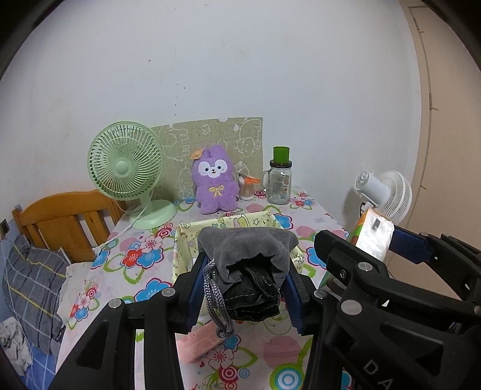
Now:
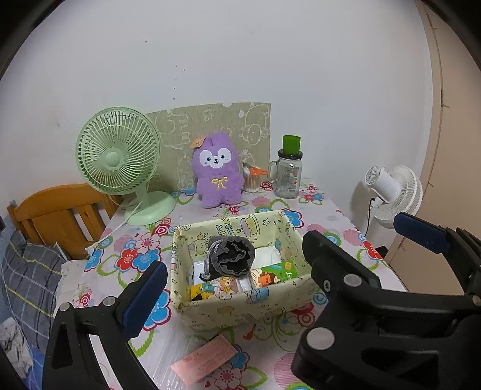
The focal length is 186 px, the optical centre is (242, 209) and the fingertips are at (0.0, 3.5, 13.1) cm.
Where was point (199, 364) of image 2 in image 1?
[194, 344]
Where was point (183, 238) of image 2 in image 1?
[184, 235]
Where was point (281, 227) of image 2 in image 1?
[270, 226]
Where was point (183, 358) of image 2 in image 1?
[181, 338]
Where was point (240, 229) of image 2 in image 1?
[233, 227]
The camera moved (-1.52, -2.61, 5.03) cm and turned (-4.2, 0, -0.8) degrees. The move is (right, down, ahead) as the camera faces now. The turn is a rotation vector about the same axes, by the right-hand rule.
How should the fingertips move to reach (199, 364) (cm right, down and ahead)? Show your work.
Match in image 1: (194, 344)
Lens distortion: too large to triangulate
Depth ≈ 17.8 cm
Right of the camera ≈ -5.8 cm
Down from the camera ≈ 20.7 cm
Offset = (right, down, depth) − fingertips = (-5.8, 20.7, 17.8) − (0.0, 3.5, 13.1) = (-5.8, 17.2, 4.7) cm
Would closing now pinch that exact spot? no
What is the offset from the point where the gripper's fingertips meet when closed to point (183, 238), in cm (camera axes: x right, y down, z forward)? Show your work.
Match in image 1: (184, 235)
Lens distortion: small
With the camera's turn undone = (184, 235) rotated by (4.2, 0, 0.8) degrees = (184, 220)
Parallax in y = 220 − 238 = -18 px
Pixels from centre = 220 − 209 = 11 px
Depth = (focal length × move down − pixels from centre × move ahead) ÷ parallax = (186 × (-2.61) − 11 × 5.03) ÷ (-18) = (-485.46 − 55.33) ÷ (-18) = -540.79 ÷ (-18) = 30.0 cm
Right of the camera ≈ -10.0 cm
Down from the camera ≈ 4.8 cm
Offset = (right, down, depth) − fingertips = (-10.0, 4.8, 30.0) − (0.0, 3.5, 13.1) = (-10.0, 1.3, 16.9) cm
Would closing now pinch that exact spot? no
